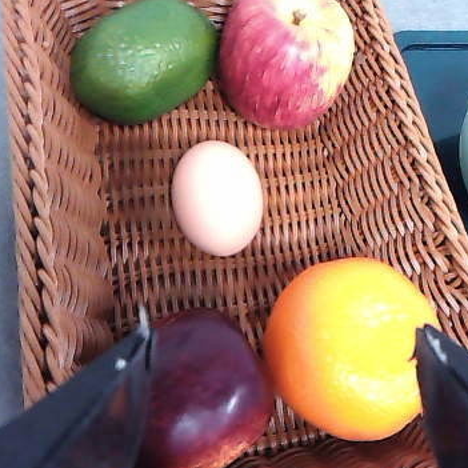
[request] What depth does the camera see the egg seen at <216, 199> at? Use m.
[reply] 0.280 metres.
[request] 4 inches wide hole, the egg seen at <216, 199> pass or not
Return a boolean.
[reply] True
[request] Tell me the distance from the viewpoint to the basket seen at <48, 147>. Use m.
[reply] 0.260 metres.
